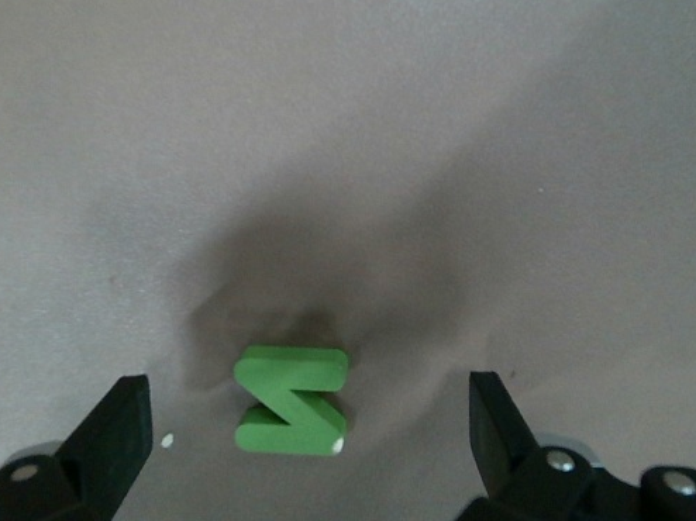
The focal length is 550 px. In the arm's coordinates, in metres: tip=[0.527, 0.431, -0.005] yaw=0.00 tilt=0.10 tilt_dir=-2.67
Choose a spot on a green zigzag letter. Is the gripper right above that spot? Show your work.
Green zigzag letter: pixel (292, 402)
Going straight down, the gripper lands at: (309, 383)
Error right in the picture ≈ -0.004 m
Error up in the picture ≈ -0.001 m
Picture right, in the arm's axes = (cos(yaw), sin(yaw)) = (cos(0.00), sin(0.00)) = (1.000, 0.000)
Picture up, in the arm's axes = (-sin(yaw), cos(yaw)) = (0.000, 1.000)
Move = error right × picture right + error up × picture up = -0.004 × (1.000, 0.000) + (-0.001) × (0.000, 1.000) = (-0.004, -0.001) m
Target = tip + move = (0.527, 0.431) + (-0.004, -0.001) = (0.523, 0.430) m
Length of the move = √((-0.004)² + (-0.001)²) = 0.004 m
Lined up (within 0.02 m)? 0.004 < 0.02, so yes
